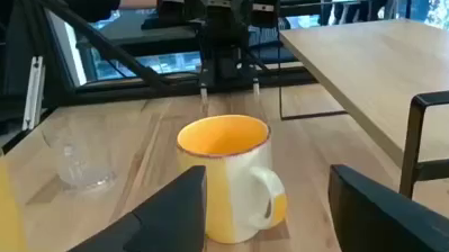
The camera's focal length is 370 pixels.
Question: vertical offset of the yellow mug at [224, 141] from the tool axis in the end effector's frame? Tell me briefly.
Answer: The gripper should go 9.9 cm down.

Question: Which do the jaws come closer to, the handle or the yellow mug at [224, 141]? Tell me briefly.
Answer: Nearer: the handle

